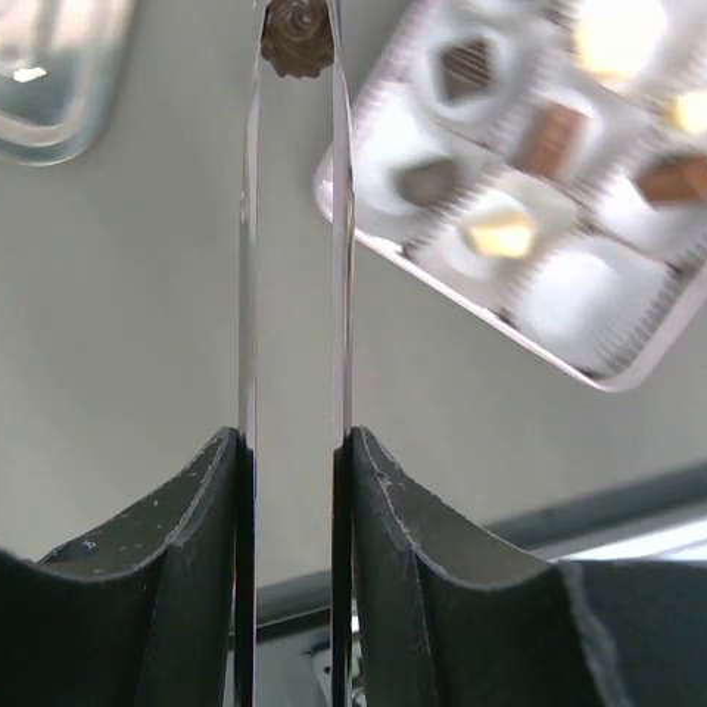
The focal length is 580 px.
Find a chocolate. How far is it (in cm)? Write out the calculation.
Location: (296, 33)
Opposite edges: (262, 39), (332, 39)
Size in pixels = 332 - 262 = 70 px
Physical size: about 1.7 cm
Depth = focal length * physical size / size in pixels = 580 * 1.7 / 70 = 14.1 cm
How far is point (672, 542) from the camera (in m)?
0.365
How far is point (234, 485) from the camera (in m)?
0.112
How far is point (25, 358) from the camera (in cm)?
34.6
